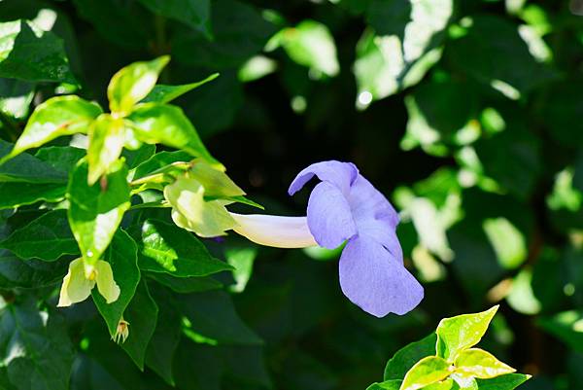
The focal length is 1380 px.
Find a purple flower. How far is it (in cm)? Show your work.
Pixel: (352, 227)
Edge pixels: (290, 186), (420, 301)
Apparent size = sqrt((420 - 290)^2 + (301 - 186)^2) = 174 px
Actual size ≈ 4.8 cm
Distance = focal length * actual size / apparent size = 1380 * 4.8 / 174 = 38.1 cm
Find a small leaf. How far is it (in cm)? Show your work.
Pixel: (121, 278)
Edge pixels: (111, 336), (126, 233)
Apparent size = sqrt((126 - 111)^2 + (336 - 233)^2) = 104 px
Actual size ≈ 2.8 cm
Distance = focal length * actual size / apparent size = 1380 * 2.8 / 104 = 37.2 cm
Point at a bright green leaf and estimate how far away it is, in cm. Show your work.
Pixel: (96, 208)
Edge pixels: (86, 260), (118, 160)
Apparent size = sqrt((118 - 86)^2 + (260 - 160)^2) = 105 px
Actual size ≈ 2.6 cm
Distance = focal length * actual size / apparent size = 1380 * 2.6 / 105 = 34.2 cm
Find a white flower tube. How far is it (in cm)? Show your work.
Pixel: (274, 230)
Edge pixels: (231, 216), (313, 237)
Apparent size = sqrt((313 - 231)^2 + (237 - 216)^2) = 85 px
Actual size ≈ 2.5 cm
Distance = focal length * actual size / apparent size = 1380 * 2.5 / 85 = 40.6 cm
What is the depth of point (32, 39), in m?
0.45
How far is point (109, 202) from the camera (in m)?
0.34
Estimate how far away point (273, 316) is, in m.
0.60
